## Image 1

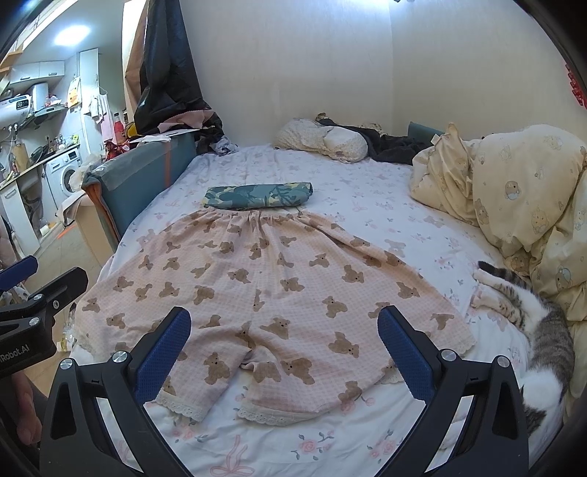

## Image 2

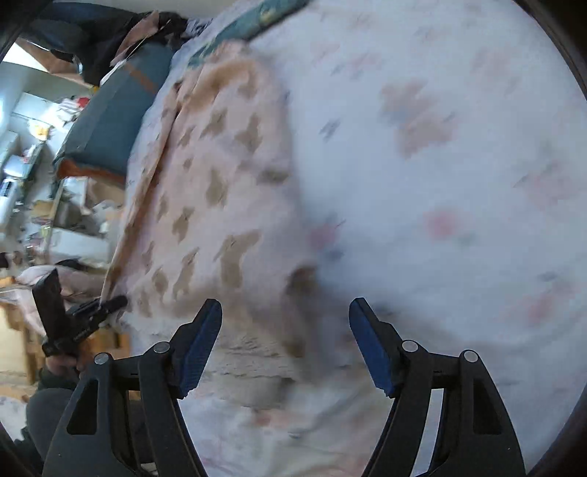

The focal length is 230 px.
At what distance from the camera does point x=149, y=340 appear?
22.0cm
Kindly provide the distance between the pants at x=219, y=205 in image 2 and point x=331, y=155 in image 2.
11.0cm
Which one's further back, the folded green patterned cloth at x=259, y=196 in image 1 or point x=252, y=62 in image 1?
point x=252, y=62 in image 1
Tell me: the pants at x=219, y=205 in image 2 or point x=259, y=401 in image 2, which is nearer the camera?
point x=259, y=401 in image 2
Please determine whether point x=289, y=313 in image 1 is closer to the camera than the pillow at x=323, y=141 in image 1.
yes
